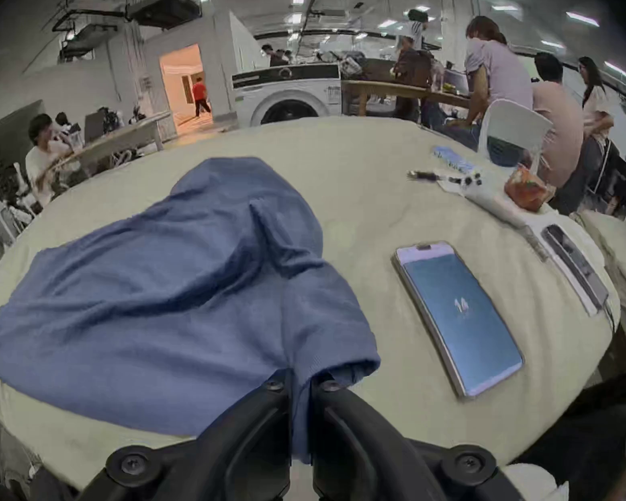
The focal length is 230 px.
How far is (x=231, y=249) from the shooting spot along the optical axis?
20.2 centimetres

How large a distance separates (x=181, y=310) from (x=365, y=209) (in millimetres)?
242

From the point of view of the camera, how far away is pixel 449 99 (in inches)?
41.54

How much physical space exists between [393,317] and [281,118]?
1.316 metres

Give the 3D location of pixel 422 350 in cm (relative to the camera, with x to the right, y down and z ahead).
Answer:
(8.4, 7.3, 14.8)

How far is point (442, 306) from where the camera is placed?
6.58 inches

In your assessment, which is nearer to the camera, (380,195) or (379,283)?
(379,283)

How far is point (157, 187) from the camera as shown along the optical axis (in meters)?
0.431

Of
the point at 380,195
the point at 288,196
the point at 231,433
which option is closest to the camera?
the point at 231,433

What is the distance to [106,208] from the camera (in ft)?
1.307

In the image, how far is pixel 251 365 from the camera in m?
0.128

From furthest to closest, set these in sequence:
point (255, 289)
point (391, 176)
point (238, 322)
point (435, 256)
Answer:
point (391, 176) > point (435, 256) > point (255, 289) > point (238, 322)

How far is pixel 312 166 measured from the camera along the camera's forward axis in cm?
41.4

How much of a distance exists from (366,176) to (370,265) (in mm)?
211

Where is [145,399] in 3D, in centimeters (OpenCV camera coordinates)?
(-11.4, 9.9, 10.4)

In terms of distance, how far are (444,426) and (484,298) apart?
11.8 cm

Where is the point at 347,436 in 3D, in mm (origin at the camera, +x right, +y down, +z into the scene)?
(13, 63, 61)

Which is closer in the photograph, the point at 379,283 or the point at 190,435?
the point at 190,435

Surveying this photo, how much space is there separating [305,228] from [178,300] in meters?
0.138

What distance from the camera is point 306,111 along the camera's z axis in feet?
3.824

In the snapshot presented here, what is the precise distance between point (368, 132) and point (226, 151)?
43.2cm

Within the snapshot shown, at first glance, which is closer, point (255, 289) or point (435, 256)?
point (255, 289)

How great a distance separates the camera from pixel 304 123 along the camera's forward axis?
818 mm
